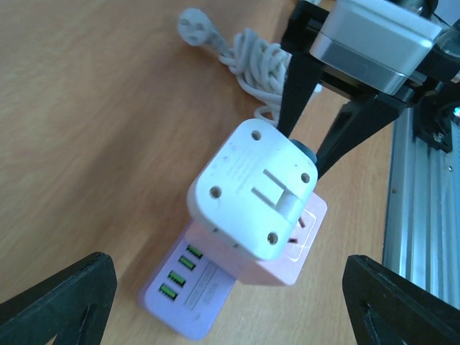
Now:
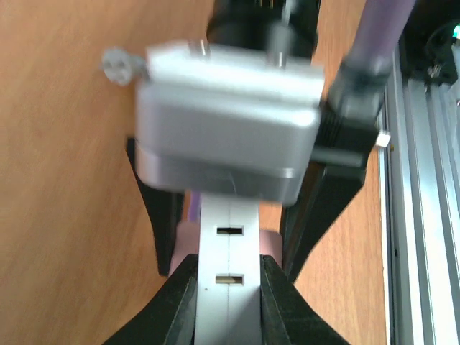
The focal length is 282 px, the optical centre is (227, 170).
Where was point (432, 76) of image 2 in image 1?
[435, 139]
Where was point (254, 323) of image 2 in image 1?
moved
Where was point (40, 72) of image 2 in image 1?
[109, 14]
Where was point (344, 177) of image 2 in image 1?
moved
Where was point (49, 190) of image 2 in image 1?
[102, 135]
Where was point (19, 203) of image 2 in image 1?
[69, 139]
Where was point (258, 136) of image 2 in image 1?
moved
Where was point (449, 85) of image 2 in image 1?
[445, 152]
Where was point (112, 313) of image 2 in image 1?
[148, 274]
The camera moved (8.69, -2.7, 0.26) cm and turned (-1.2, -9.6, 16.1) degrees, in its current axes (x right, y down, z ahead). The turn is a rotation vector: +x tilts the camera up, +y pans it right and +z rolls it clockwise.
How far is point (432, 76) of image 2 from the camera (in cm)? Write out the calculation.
Match in image 1: (435, 139)
Lens distortion: small
With the camera's turn undone = (435, 139) rotated by (1.2, 9.6, -16.1) degrees = (498, 55)
Parallax in x = 498 - 432 = 66 px
Pixels from centre = 498 - 227 = 271 px
Depth = (focal length · move right - pixels from centre · move ahead) / parallax = (282 · 8.69 - 271 · 0.26) / 66 = (2450.58 - 70.46) / 66 = 2380.12 / 66 = 36.1 cm
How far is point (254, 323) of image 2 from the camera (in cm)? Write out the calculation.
Match in image 1: it moved, so can't triangulate
Depth ≈ 6.8 cm
